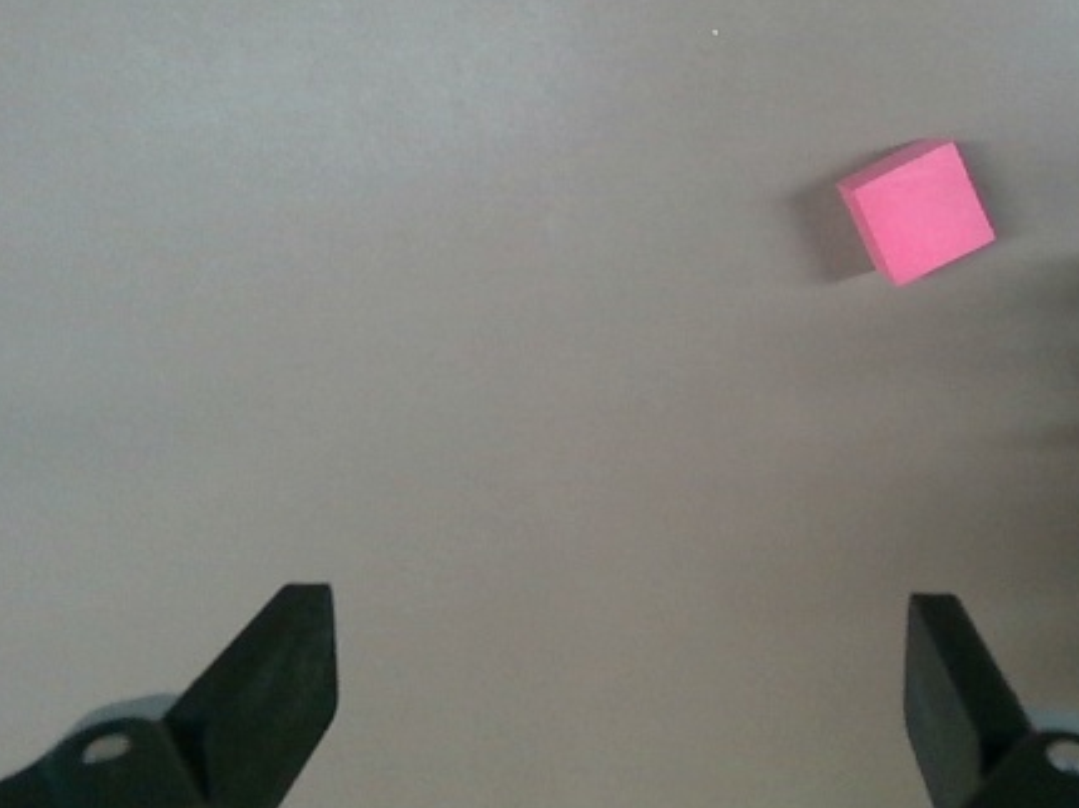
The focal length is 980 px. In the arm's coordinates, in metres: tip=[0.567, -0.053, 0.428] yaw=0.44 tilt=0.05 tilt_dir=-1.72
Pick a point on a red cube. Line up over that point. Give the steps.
Red cube: pixel (919, 214)
Going straight down, the gripper lands at: (686, 289)
Error right in the picture ≈ 0.128 m
Error up in the picture ≈ 0.048 m
Picture right, in the arm's axes = (cos(yaw), sin(yaw)) = (cos(0.44), sin(0.44)) = (0.905, 0.426)
Picture up, in the arm's axes = (-sin(yaw), cos(yaw)) = (-0.426, 0.905)
Move = error right × picture right + error up × picture up = 0.128 × (0.905, 0.426) + 0.048 × (-0.426, 0.905) = (0.095, 0.098) m
Target = tip + move = (0.567, -0.053) + (0.095, 0.098) = (0.662, 0.045) m
Distance to move = √(0.095² + 0.098²) = 0.136 m
Lined up already (within 0.02 m)? 0.136 ≥ 0.02, so no
